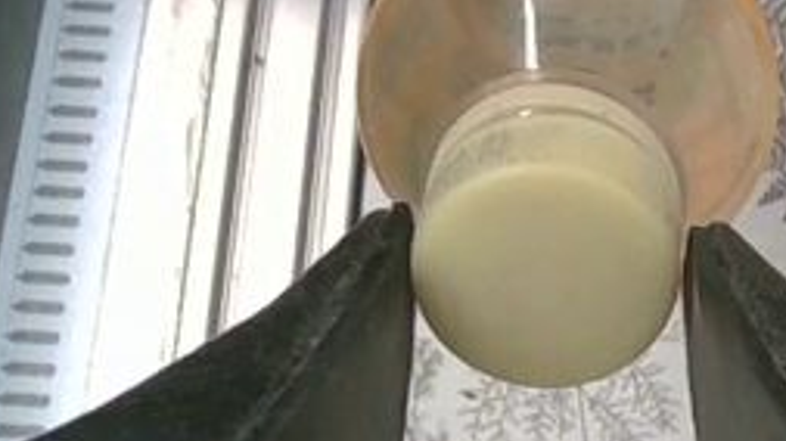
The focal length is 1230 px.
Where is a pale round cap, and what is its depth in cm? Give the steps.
Pixel: (545, 256)
Endpoints: (534, 382), (564, 86)
Size in pixels = √((564 - 534)² + (382 - 86)²) = 298 px
Actual size ≈ 3.4 cm
Depth = focal length × actual size / size in pixels = 1230 × 3.4 / 298 = 14.0 cm
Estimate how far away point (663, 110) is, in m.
0.164
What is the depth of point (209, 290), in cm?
46.3
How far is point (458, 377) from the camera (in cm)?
46.2
